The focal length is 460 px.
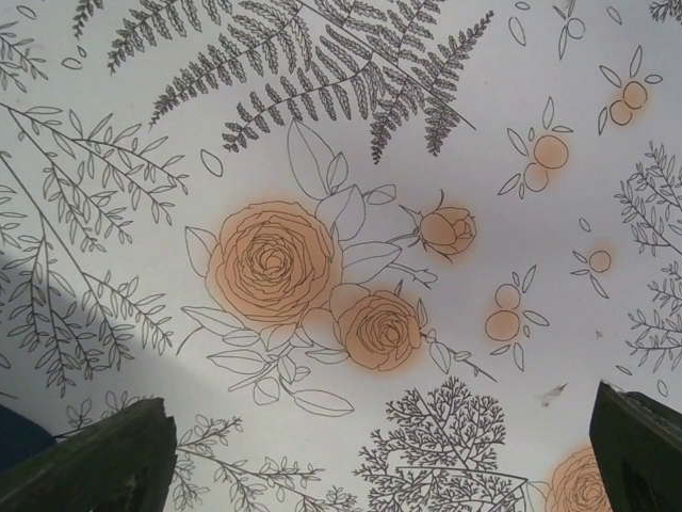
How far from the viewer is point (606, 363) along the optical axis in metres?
0.158

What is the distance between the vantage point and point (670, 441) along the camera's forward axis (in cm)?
6.8

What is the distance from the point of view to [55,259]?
5.58 inches

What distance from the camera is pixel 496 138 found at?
148 mm

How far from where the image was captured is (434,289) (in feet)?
0.496

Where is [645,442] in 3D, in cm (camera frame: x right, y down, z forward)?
(5.5, 3.4, 7.7)

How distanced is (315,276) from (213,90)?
6.4 cm

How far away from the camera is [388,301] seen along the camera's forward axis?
15.0 centimetres

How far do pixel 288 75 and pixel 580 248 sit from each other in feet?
0.372

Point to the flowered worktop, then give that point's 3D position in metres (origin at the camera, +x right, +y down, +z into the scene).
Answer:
(590, 128), at (0.086, -0.044, 0.150)

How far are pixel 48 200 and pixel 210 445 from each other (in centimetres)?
8.9

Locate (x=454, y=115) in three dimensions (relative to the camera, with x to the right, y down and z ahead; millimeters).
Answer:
(37, -45, 146)

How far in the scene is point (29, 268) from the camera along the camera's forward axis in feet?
0.464

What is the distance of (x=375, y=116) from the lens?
14.4cm

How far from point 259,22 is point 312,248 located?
0.227ft
